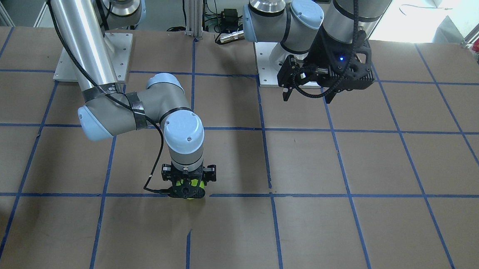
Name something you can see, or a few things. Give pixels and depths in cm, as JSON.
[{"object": "aluminium frame post", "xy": [194, 8], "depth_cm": 108.7}, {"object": "black power adapter", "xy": [230, 15], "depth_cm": 221.8}]
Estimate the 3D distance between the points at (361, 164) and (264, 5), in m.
0.588
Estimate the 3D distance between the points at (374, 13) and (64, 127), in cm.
90.2
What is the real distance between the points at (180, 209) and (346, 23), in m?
0.609
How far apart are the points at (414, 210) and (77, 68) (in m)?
0.971
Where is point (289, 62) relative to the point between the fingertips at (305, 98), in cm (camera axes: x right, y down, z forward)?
-5.7, -5.0, -9.0
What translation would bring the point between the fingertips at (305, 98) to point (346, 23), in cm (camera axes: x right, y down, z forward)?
0.0, -7.5, -19.3
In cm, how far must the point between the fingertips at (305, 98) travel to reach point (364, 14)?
22.7
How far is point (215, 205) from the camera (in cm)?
84.0
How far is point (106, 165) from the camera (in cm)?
89.3
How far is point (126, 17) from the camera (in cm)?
93.8
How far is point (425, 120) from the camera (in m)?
1.035
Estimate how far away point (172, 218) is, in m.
0.818
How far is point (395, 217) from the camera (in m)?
0.852
